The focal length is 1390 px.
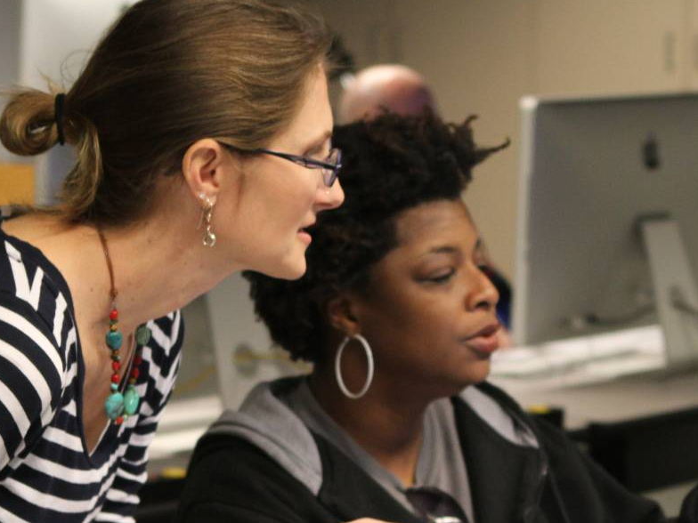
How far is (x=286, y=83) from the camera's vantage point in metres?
1.16

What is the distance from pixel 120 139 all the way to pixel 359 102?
2.13 m

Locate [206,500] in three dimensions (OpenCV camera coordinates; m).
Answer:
(-0.13, 0.22, 1.28)

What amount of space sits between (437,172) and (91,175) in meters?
0.46

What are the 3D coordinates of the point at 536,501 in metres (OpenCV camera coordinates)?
(0.19, 0.25, 1.42)

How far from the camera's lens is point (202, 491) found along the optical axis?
1.29 meters

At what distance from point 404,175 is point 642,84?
13.0 ft

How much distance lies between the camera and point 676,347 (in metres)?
2.58

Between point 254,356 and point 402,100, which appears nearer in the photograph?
point 254,356

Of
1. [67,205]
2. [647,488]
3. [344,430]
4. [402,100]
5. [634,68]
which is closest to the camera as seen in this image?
[67,205]

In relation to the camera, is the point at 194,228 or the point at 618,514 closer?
the point at 194,228

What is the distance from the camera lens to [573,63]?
5514mm

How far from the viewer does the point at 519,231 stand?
7.73 feet

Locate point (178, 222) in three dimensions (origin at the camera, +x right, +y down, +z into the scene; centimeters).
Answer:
(-14, -3, 116)

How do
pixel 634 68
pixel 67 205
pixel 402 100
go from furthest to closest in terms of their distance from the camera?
pixel 634 68
pixel 402 100
pixel 67 205

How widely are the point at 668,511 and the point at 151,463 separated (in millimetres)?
733

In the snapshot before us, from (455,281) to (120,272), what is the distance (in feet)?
1.46

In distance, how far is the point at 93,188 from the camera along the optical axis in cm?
114

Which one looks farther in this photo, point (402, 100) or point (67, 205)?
point (402, 100)

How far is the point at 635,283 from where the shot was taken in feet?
8.44

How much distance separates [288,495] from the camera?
1.27 metres

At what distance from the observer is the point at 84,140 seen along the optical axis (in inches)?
46.1

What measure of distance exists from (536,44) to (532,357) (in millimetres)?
3168
